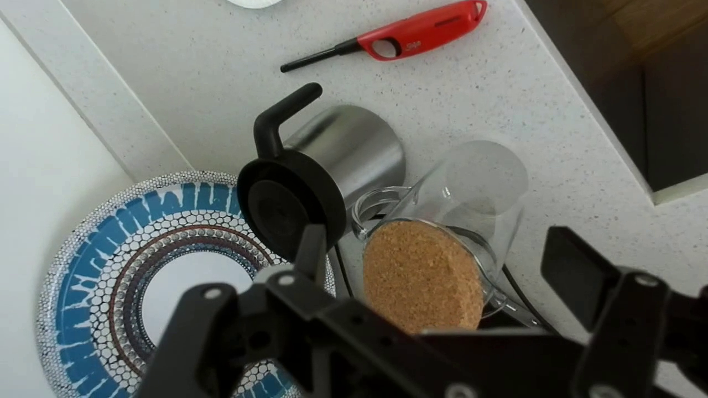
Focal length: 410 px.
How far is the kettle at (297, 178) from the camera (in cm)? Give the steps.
Actual size ~ 21.1 cm
Edge pixels: (248, 223), (372, 112)
Apparent size = sqrt((372 - 248)**2 + (223 - 112)**2) = 166 px
Depth = focal length * actual size / apparent size = 410 * 21.1 / 166 = 52.1 cm
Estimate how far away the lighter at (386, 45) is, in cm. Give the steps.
Actual size ~ 3.8 cm
Edge pixels: (380, 27), (391, 60)
Apparent size = sqrt((391 - 380)**2 + (60 - 27)**2) = 35 px
Depth = focal length * actual size / apparent size = 410 * 3.8 / 35 = 44.5 cm
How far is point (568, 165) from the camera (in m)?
0.44
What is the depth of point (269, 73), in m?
0.60
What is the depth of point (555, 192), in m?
0.46
